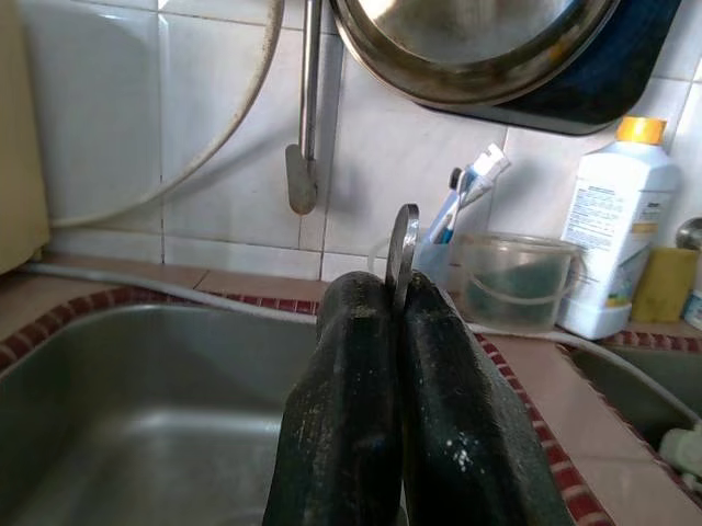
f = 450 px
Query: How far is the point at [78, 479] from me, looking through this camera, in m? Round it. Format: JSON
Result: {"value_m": 0.41}
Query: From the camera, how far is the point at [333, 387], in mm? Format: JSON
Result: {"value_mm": 61}
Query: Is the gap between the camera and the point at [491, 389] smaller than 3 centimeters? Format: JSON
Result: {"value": false}
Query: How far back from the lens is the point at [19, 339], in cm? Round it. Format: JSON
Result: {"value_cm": 36}
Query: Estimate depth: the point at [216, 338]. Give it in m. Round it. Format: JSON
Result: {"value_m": 0.47}
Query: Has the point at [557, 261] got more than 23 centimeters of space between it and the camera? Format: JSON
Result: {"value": true}
